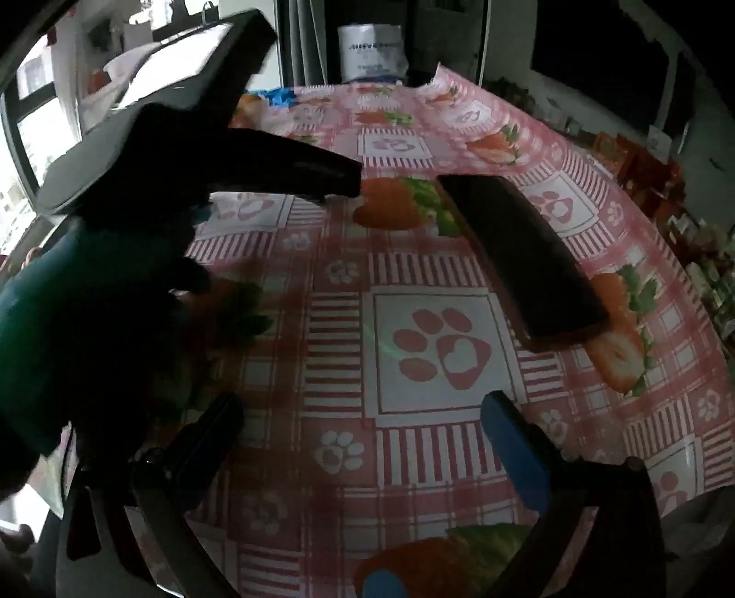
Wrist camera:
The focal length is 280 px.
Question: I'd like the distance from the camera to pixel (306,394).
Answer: It's 0.128 metres away.

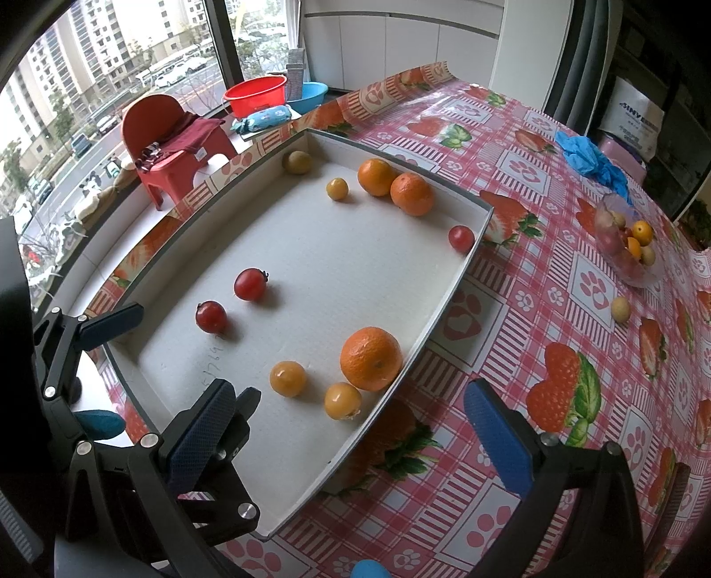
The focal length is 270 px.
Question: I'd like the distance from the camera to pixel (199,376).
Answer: It's 0.176 metres away.

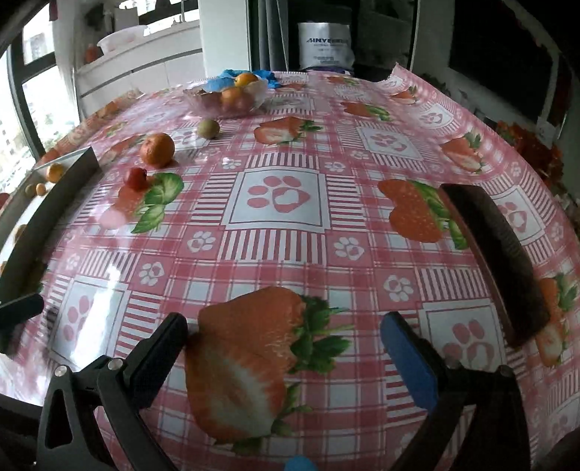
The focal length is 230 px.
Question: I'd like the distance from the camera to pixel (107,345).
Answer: It's 0.093 metres away.

